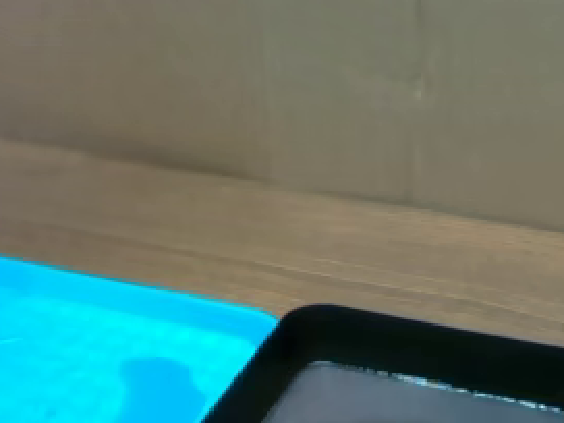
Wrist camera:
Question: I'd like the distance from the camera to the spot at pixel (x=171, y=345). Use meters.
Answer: 0.444m.

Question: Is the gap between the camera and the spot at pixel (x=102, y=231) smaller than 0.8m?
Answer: Yes.

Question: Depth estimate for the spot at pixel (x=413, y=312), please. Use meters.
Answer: 0.472m.

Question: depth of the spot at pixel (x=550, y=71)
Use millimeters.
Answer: 535mm.

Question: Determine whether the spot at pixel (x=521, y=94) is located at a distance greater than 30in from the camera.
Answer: No.

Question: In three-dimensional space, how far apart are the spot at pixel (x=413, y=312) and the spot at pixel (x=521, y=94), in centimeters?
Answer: 22.1cm.

